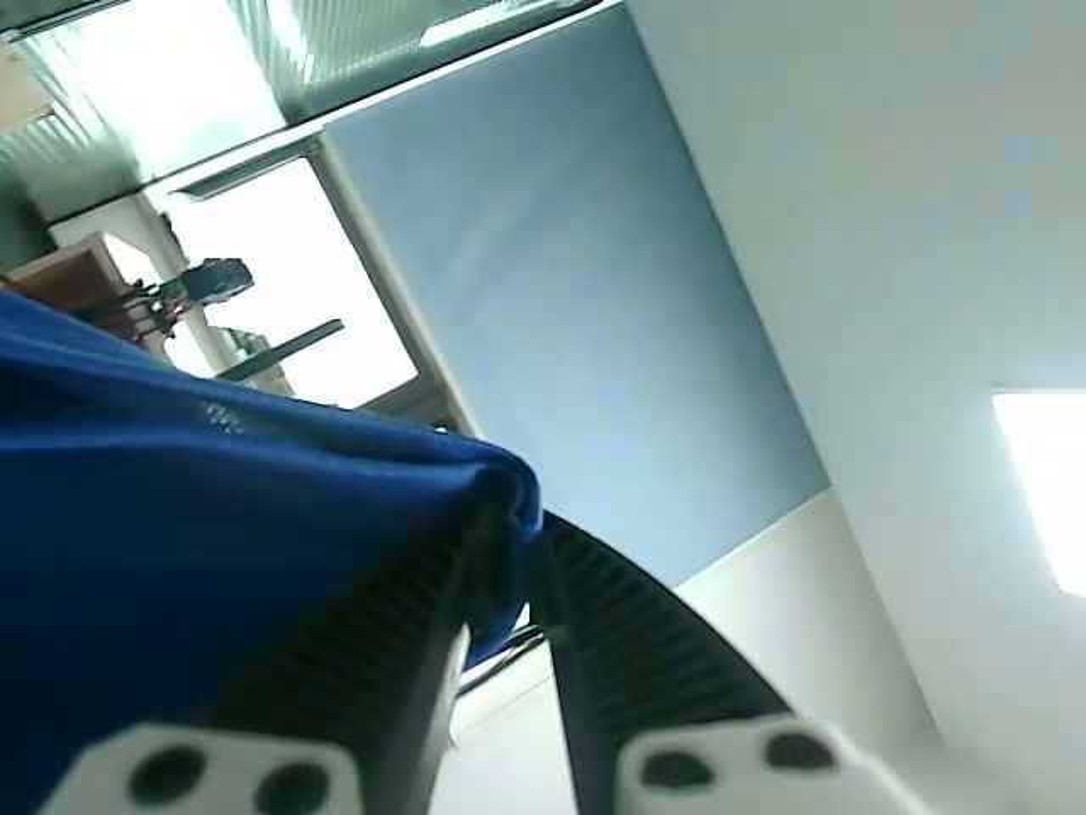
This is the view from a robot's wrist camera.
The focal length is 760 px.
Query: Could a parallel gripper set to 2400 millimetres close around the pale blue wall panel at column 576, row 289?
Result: yes
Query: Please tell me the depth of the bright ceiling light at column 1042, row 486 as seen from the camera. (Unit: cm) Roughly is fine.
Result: 173 centimetres
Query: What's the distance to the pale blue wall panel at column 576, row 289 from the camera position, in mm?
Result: 2559 millimetres
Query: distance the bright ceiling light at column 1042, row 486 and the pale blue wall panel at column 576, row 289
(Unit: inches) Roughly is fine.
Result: 57 inches
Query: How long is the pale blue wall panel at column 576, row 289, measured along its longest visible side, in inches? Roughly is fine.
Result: 73 inches
